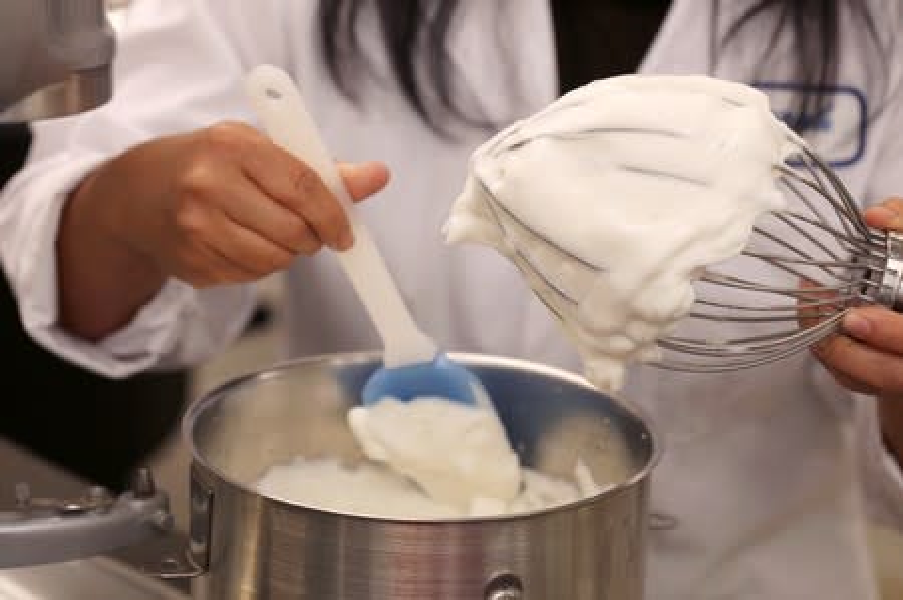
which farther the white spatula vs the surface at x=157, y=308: the surface at x=157, y=308
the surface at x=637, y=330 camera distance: 93.3 cm
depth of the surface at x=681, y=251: 91.4 cm
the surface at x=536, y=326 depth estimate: 122.5 cm
